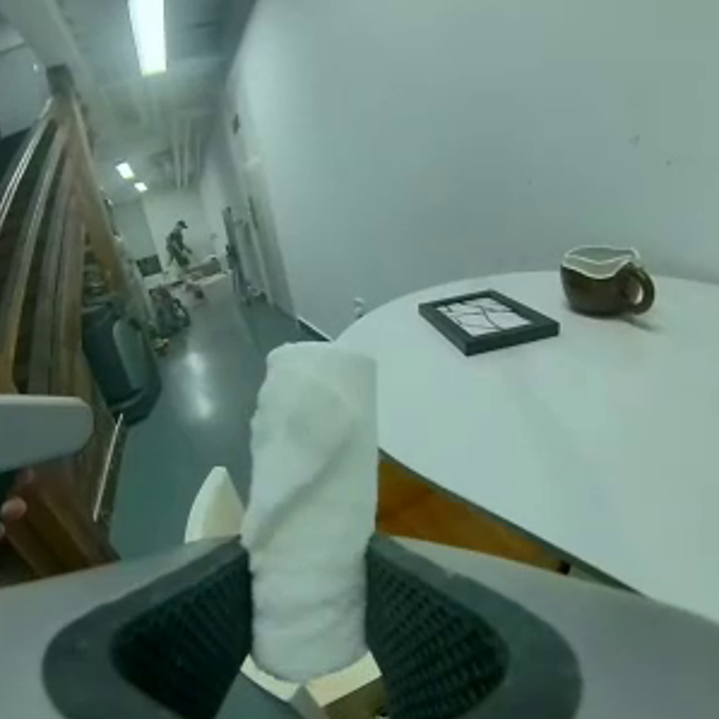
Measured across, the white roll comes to 3.6cm.
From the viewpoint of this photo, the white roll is 9.6cm away.
